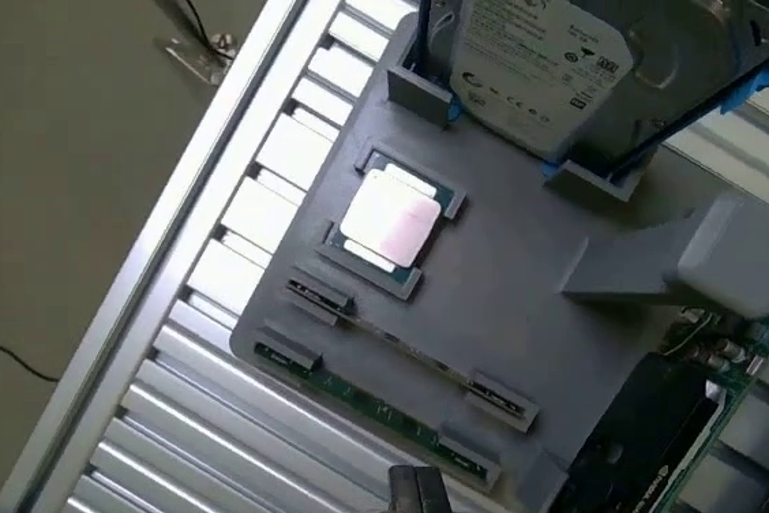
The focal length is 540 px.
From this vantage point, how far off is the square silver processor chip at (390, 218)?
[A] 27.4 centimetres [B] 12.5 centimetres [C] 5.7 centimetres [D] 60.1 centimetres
A
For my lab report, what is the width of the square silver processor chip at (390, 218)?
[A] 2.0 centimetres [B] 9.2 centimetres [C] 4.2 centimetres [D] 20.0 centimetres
C
